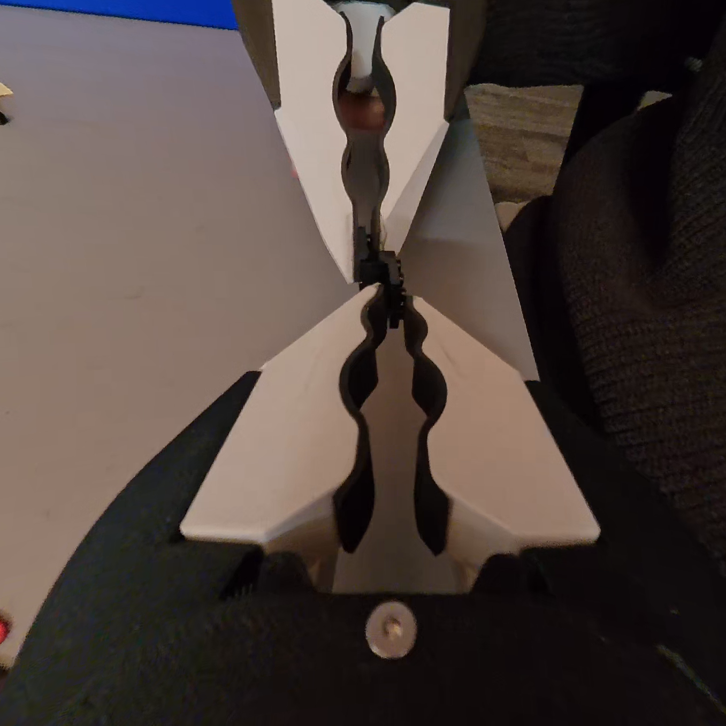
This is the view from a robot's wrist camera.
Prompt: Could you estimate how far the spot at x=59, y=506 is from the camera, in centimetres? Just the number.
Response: 16.9

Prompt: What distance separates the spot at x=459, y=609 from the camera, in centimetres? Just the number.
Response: 5.3

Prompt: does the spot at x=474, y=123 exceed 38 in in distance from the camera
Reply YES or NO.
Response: YES

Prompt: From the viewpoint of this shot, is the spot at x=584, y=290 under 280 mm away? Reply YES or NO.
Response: YES

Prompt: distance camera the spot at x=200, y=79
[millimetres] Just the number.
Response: 296

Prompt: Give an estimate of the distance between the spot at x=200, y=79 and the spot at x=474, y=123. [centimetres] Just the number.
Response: 153.2

